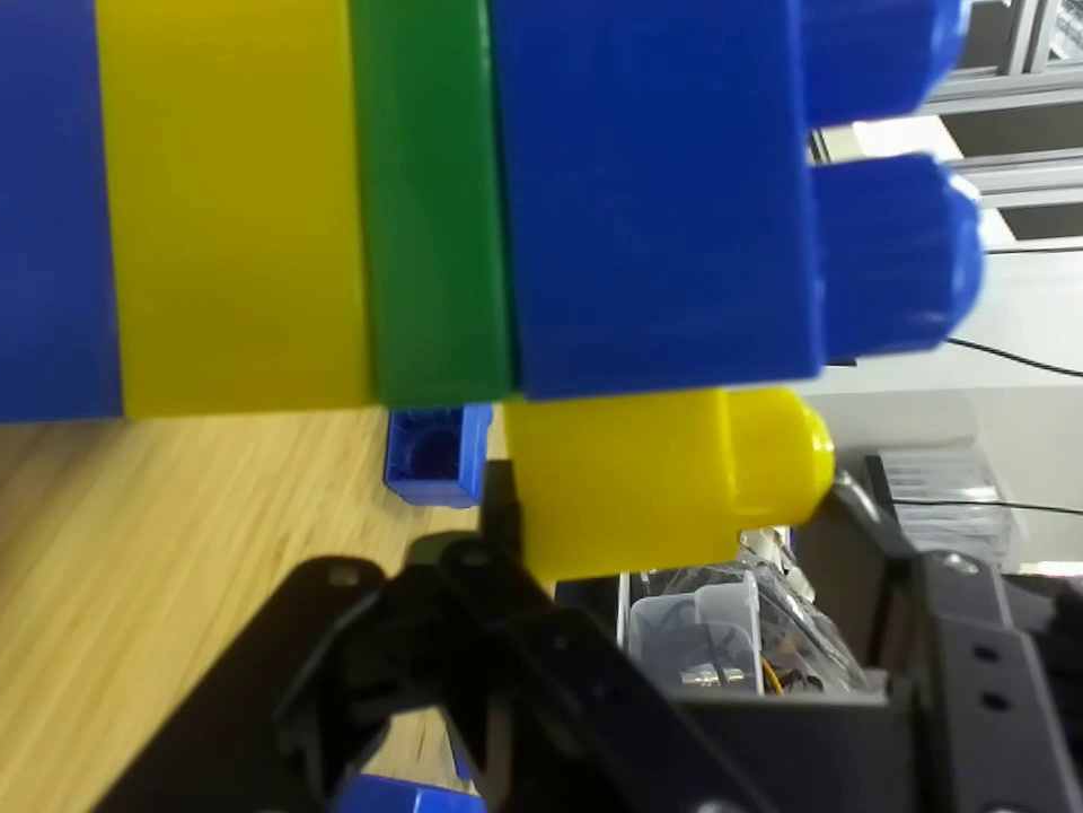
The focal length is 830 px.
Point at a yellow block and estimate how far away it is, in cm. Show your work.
Position in the image: (624, 486)
Edges: (518, 492), (834, 472)
Span in the image = sqrt((834 - 518)^2 + (492 - 472)^2) = 317 px
Physical span ≈ 5.6 cm
Depth = focal length * physical span / span in the image = 830 * 5.6 / 317 = 14.7 cm
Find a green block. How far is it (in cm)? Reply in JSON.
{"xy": [432, 203], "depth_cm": 11.4}
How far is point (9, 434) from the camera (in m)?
0.15
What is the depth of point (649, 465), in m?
0.14
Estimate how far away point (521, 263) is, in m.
0.11
